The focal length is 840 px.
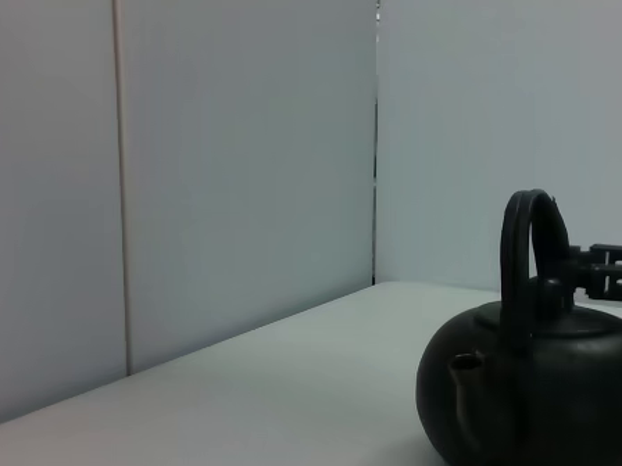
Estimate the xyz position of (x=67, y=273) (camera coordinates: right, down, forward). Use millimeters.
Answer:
(-169, 29, 586)

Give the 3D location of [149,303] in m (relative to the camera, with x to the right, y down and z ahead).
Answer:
(-0.127, 0.055, 0.660)

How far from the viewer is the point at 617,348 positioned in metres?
0.416

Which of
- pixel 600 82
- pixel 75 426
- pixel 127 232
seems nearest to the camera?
pixel 75 426

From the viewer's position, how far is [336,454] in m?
0.493

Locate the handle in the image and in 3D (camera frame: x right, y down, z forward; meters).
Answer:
(515, 260), at (0.101, 0.013, 0.419)

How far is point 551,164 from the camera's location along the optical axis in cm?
86.9

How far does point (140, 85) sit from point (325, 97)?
0.266 metres

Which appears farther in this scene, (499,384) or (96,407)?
(96,407)

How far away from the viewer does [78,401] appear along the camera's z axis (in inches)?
23.19

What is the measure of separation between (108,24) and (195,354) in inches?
10.64

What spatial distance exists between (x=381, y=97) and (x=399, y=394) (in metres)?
0.445

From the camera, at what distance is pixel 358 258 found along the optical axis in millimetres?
950

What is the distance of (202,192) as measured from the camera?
702 mm

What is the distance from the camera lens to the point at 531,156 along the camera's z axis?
87.9 centimetres

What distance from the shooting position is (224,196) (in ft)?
2.390

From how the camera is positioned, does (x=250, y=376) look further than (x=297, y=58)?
No

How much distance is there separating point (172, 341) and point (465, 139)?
404 mm

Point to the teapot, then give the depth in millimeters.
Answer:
(546,400), 401 millimeters
